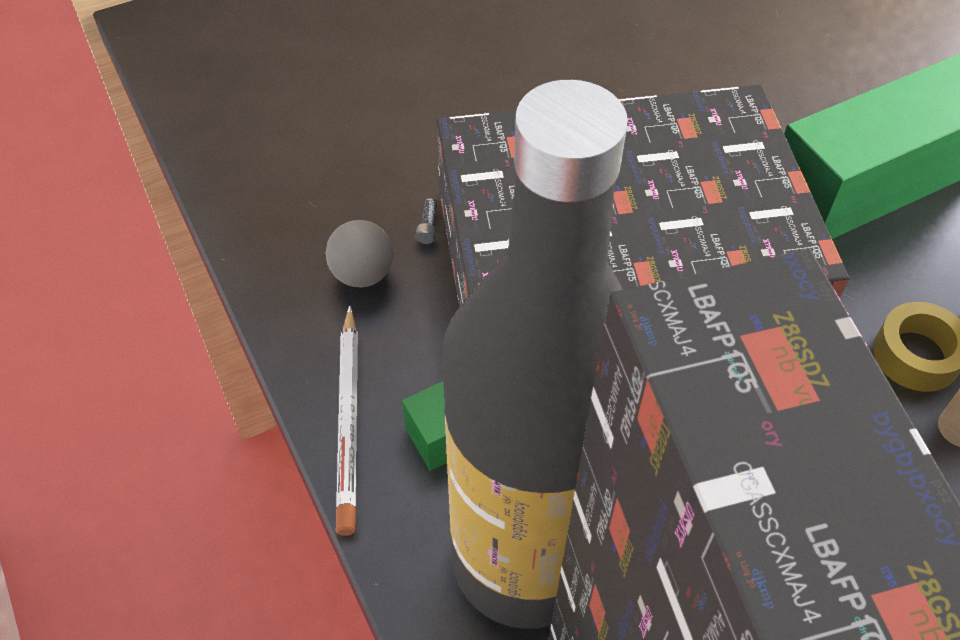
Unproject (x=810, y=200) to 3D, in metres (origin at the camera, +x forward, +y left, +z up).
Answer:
(0.573, -0.184, 0.066)

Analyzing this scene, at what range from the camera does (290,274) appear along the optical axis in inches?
24.66

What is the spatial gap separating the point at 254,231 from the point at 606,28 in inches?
12.03

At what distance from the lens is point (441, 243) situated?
0.641 m

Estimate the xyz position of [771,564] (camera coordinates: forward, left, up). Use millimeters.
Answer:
(220, -62, -52)

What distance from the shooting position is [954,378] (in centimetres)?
57.7

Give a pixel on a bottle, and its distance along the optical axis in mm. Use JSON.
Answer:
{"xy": [532, 356], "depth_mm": 331}

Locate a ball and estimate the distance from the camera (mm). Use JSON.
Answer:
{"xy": [359, 253], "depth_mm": 590}

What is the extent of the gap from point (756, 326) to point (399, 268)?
15.47 inches

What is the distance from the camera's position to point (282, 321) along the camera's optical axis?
606 millimetres

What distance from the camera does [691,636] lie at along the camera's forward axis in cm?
25.8

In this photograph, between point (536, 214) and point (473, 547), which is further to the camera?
point (473, 547)

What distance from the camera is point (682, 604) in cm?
26.0

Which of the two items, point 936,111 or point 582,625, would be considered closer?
point 582,625

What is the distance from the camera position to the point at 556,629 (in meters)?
0.458

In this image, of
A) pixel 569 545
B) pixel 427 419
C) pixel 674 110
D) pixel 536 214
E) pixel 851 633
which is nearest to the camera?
pixel 851 633

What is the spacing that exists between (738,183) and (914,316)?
0.419 feet

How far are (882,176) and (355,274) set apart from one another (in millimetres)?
317

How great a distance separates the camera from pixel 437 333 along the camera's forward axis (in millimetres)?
601
